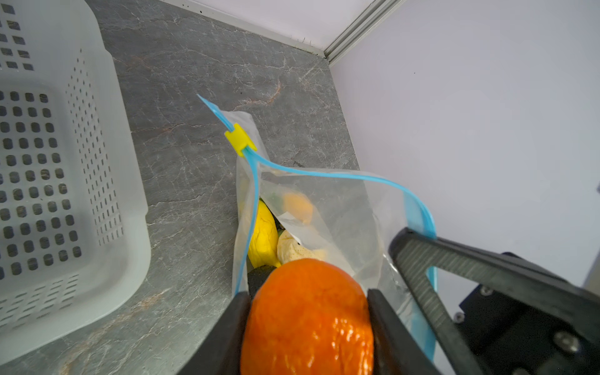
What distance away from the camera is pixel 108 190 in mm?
188

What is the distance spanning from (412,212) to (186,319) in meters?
0.299

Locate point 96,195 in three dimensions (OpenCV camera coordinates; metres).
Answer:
(-0.207, 0.010, 0.209)

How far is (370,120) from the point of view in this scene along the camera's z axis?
24.43 inches

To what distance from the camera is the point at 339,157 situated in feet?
1.831

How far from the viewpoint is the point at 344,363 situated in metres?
0.072

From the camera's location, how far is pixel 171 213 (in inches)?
11.10

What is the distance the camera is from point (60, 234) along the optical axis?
21.6 centimetres

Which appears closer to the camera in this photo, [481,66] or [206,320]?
[206,320]

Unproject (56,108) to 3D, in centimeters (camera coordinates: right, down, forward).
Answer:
(-27.1, -7.8, 23.1)

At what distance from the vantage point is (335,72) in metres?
0.669

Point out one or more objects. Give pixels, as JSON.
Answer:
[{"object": "yellow slider", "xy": [240, 139]}, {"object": "zipper", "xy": [341, 177]}]

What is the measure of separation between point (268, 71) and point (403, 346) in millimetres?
496

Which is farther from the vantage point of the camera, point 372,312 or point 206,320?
point 206,320

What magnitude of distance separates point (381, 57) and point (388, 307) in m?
0.640

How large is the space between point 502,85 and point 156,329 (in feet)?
2.292

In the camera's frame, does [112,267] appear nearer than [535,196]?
Yes

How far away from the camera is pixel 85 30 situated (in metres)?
0.183
